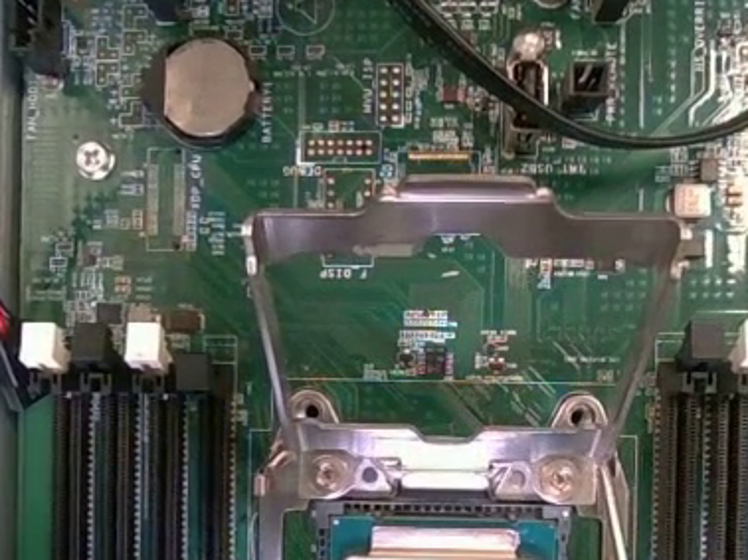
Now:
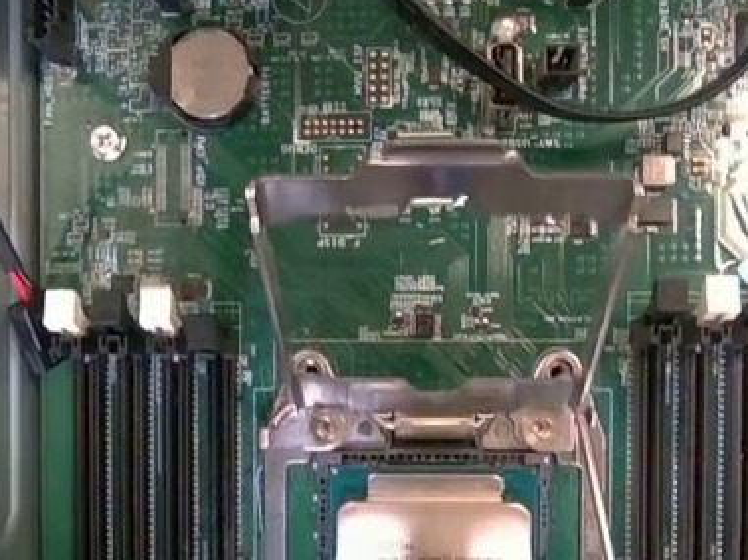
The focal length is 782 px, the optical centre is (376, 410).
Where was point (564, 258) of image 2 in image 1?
[587, 293]
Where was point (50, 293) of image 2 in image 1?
[28, 326]
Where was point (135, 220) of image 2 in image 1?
[123, 244]
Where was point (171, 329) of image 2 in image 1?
[159, 366]
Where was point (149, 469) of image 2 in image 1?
[134, 515]
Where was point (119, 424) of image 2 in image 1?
[103, 465]
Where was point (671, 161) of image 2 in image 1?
[706, 190]
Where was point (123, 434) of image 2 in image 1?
[107, 476]
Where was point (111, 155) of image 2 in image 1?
[99, 173]
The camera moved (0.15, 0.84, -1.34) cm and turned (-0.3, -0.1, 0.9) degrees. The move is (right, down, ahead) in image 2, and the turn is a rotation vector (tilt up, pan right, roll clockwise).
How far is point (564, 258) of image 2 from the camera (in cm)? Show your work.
Same point in image 1: (587, 293)
Lens distortion: small
Corrected for the turn = (587, 293) rotated by (0.3, 0.1, -0.9) degrees = (587, 285)
Shift in y = 285 − 258 = 27 px
Pixels from centre = 285 − 410 = -125 px
Depth = (focal length × move down − pixels from centre × move ahead) ÷ shift = (782 × 0.84 − (-125) × (-1.34)) ÷ 27 = (656.88 − 167.5) ÷ 27 = 489.38 ÷ 27 = 18.1 cm
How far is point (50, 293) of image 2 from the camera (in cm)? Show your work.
Same point in image 1: (28, 326)
Lens distortion: small
Corrected for the turn = (28, 326) rotated by (0.3, 0.1, -0.9) degrees = (28, 327)
Shift in y = 327 − 293 = 34 px
Pixels from centre = 327 − 410 = -83 px
Depth = (focal length × move down − pixels from centre × move ahead) ÷ shift = (782 × 0.84 − (-83) × (-1.34)) ÷ 34 = (656.88 − 111.22) ÷ 34 = 545.66 ÷ 34 = 16.0 cm
